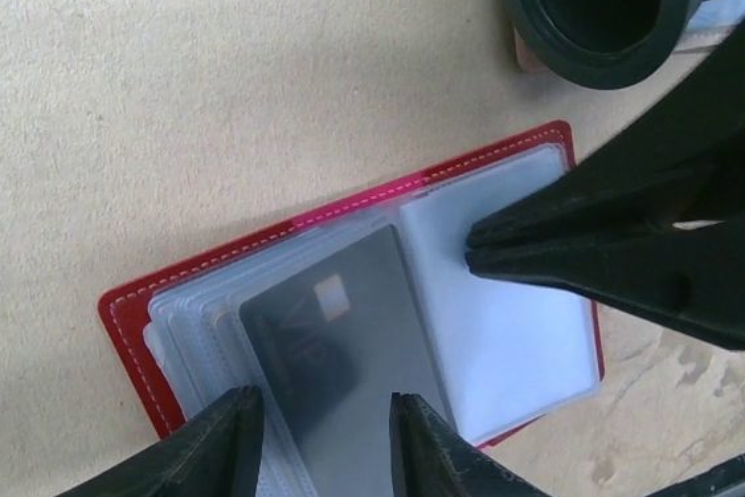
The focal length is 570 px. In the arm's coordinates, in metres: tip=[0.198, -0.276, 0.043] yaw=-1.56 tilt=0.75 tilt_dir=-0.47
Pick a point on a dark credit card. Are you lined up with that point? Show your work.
Dark credit card: at (342, 371)
Where the gripper would land if it went straight down: (308, 385)
Offset right in the image: about 0.010 m
Offset up in the image: about 0.003 m
Image right, in the arm's axes = (cos(yaw), sin(yaw)) = (cos(-1.56), sin(-1.56)) = (0.011, -1.000)
Image up, in the arm's axes = (-sin(yaw), cos(yaw)) = (1.000, 0.011)
Move = offset right * image right + offset up * image up = 0.010 * (0.011, -1.000) + 0.003 * (1.000, 0.011) = (0.003, -0.010) m
New position = tip + move = (0.198, -0.276) + (0.003, -0.010) = (0.201, -0.286) m
Distance to move = sqrt(0.003^2 + (-0.010)^2) = 0.010 m
Lined up (within 0.02 m)? 0.010 < 0.02, so yes
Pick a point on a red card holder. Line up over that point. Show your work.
Red card holder: at (127, 334)
Where the gripper would land if it went straight down: (308, 385)
Offset right in the image: about -0.047 m
Offset up in the image: about 0.017 m
Image right, in the arm's axes = (cos(yaw), sin(yaw)) = (cos(-1.56), sin(-1.56)) = (0.011, -1.000)
Image up, in the arm's axes = (-sin(yaw), cos(yaw)) = (1.000, 0.011)
Move = offset right * image right + offset up * image up = -0.047 * (0.011, -1.000) + 0.017 * (1.000, 0.011) = (0.016, 0.047) m
New position = tip + move = (0.198, -0.276) + (0.016, 0.047) = (0.214, -0.229) m
Distance to move = sqrt(0.016^2 + 0.047^2) = 0.050 m
Lined up before moving (within 0.02 m)? 0.050 >= 0.02, so no
